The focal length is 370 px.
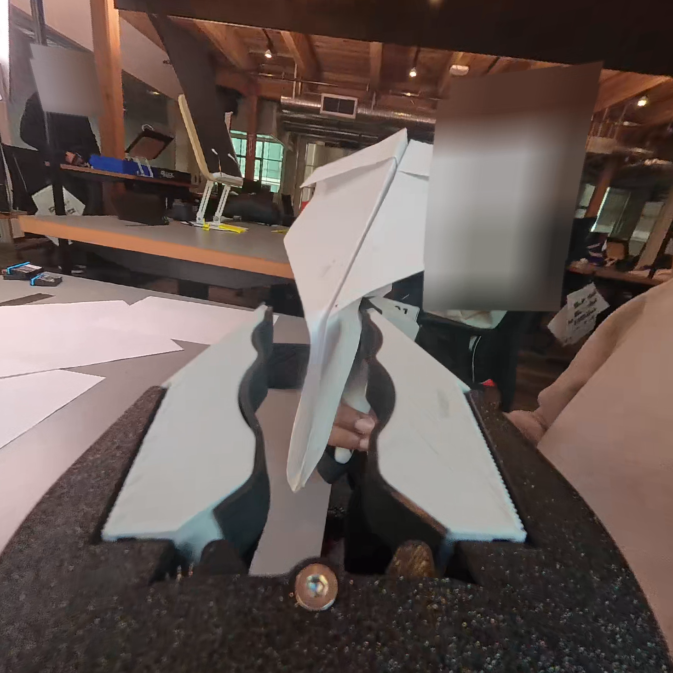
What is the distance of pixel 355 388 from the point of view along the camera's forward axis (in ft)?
0.841

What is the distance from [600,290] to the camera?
3.187m

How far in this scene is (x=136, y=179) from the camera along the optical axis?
9.655 feet

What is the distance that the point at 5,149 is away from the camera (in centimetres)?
305.6

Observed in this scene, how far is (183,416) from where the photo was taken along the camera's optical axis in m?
0.084

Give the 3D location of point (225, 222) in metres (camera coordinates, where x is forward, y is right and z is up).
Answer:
(1.460, -0.439, 0.439)

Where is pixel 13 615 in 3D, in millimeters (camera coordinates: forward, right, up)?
(49, -46, -40)

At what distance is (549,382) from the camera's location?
8.864 ft

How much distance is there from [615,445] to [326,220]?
0.239 metres

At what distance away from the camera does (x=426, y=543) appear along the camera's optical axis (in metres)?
0.065

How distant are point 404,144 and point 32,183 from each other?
3989mm

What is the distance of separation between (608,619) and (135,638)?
0.211ft

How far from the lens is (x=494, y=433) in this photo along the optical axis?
0.272 ft

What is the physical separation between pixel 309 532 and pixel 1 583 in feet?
0.839

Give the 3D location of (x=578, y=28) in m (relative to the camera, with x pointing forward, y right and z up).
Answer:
(3.372, 2.057, 2.608)

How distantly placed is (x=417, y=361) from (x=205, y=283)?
818mm

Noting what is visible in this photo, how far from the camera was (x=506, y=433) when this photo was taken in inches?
3.27
